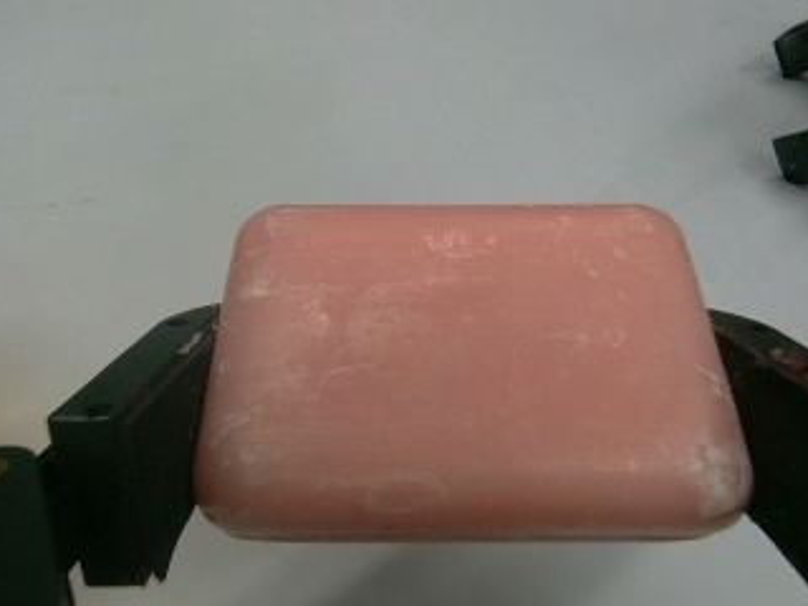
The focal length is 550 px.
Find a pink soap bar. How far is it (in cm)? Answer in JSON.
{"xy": [470, 385], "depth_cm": 7.3}
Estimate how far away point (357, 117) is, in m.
0.248
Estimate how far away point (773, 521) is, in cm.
7.4
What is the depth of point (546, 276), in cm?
8.1
